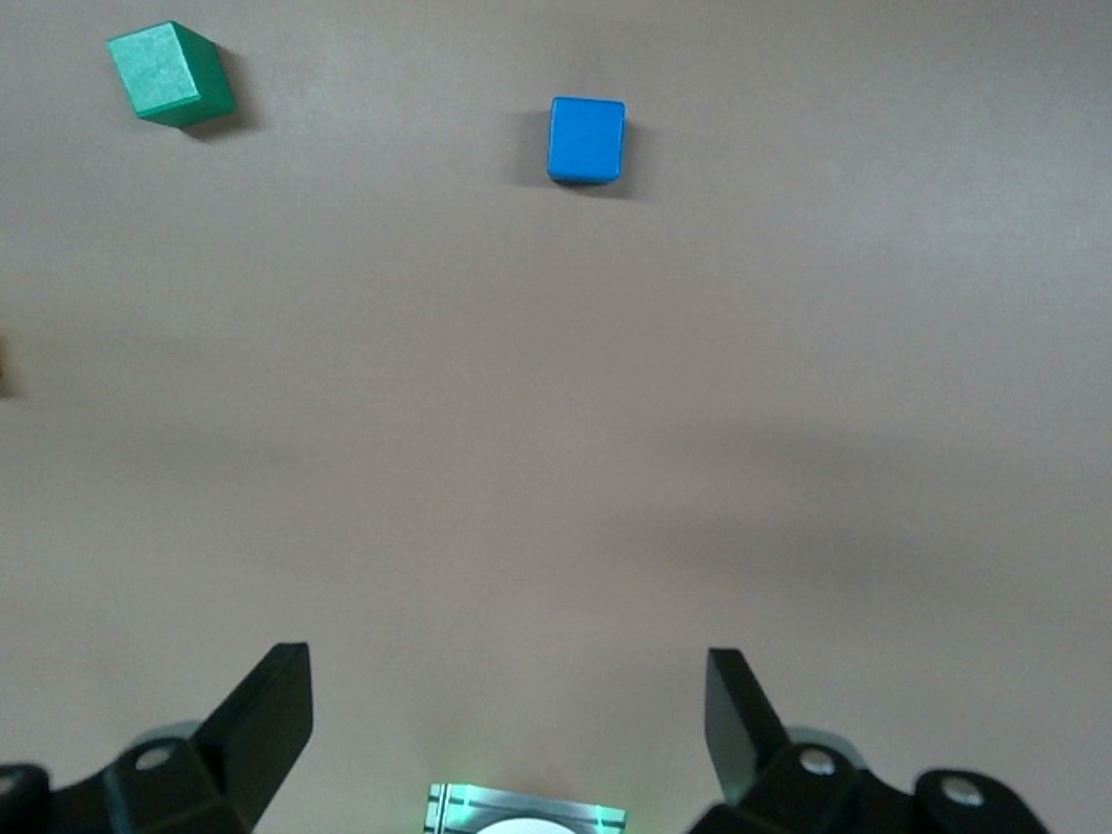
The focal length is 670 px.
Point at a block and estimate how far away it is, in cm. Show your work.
Pixel: (171, 73)
Endpoints: (127, 91), (217, 59)
Apparent size = √((217 − 127)² + (91 − 59)²) = 96 px
True size ≈ 6.4 cm
Distance from the camera = focal length × true size ÷ apparent size = 670 × 6.4 ÷ 96 = 44.7 cm
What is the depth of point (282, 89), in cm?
49.0
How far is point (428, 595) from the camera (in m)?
0.60
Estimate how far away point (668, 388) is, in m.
0.55
